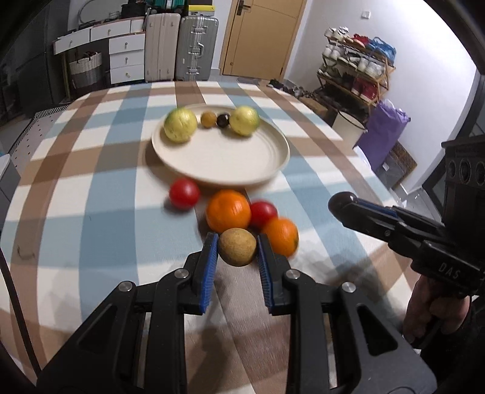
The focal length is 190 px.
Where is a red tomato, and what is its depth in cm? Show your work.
Pixel: (184, 195)
Endpoints: (173, 205), (195, 183)
Size in the image = √((195 − 173)² + (205 − 183)²) = 31 px
Physical size ≈ 3.1 cm
Distance = focal length × physical size / size in the image = 190 × 3.1 / 31 = 19.0 cm
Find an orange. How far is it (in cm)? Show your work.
Pixel: (228, 209)
Endpoints: (205, 214), (249, 206)
Size in the image = √((249 − 205)² + (214 − 206)²) = 45 px
Physical size ≈ 4.1 cm
Distance = focal length × physical size / size in the image = 190 × 4.1 / 45 = 17.3 cm
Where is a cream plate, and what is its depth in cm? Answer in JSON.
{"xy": [221, 158], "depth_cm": 25.5}
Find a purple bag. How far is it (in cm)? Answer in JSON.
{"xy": [386, 123], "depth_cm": 93.2}
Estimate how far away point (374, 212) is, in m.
0.109
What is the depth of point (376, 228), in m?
0.105
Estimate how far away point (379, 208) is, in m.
0.110
